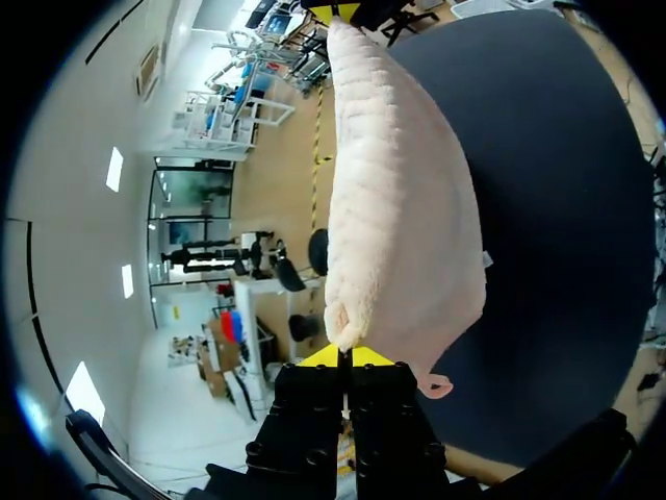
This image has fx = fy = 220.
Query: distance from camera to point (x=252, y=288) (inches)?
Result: 58.9 inches.
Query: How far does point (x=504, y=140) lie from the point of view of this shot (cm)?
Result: 29.1 centimeters.
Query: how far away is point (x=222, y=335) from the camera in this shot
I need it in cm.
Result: 198.0 centimeters.
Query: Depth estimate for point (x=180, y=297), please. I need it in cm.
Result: 325.7 centimeters.
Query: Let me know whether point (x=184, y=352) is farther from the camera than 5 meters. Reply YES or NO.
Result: NO.
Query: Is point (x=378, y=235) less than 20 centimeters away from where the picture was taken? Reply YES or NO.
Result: YES.
